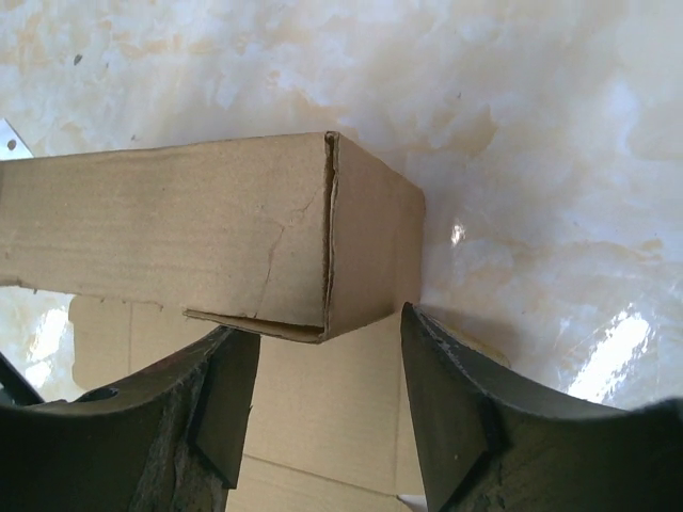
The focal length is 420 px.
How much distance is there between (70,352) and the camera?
28.1cm

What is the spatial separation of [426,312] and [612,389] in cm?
7.5

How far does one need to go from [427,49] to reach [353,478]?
0.653 ft

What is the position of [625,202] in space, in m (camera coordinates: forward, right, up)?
(0.154, 0.106, 0.021)

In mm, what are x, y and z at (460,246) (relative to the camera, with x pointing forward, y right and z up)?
(178, 51, 5)

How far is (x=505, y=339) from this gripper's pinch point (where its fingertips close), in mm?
76

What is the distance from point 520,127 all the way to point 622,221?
5.3 cm

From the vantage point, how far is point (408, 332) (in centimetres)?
13.5

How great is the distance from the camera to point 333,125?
20.1 cm

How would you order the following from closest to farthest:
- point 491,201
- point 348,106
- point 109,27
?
point 491,201 → point 348,106 → point 109,27

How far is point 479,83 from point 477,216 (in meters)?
0.056

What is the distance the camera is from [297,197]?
0.336 feet

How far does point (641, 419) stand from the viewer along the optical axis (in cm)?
3.9

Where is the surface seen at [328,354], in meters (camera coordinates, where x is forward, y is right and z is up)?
(0.201, -0.006, -0.046)

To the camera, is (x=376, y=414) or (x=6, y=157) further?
(x=6, y=157)

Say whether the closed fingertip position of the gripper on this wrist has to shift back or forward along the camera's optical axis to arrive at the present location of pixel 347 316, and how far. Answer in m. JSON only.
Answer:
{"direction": "back", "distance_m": 0.038}

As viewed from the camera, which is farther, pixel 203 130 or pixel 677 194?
pixel 203 130

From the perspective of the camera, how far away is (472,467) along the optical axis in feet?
0.245

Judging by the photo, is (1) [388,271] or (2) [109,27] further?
(2) [109,27]

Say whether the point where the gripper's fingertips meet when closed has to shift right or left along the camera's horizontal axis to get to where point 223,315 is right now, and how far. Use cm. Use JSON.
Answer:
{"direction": "left", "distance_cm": 2.8}

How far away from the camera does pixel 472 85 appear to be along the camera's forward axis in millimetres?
176

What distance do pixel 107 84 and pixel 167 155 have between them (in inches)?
7.51

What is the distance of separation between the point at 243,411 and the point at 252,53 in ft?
0.599

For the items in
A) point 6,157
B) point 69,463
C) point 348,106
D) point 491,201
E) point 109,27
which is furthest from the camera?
point 6,157

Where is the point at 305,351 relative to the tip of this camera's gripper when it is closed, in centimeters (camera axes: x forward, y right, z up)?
(5.7, -1.4, -2.5)

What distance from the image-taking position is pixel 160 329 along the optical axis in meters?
0.245

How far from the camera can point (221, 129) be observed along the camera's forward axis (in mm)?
228
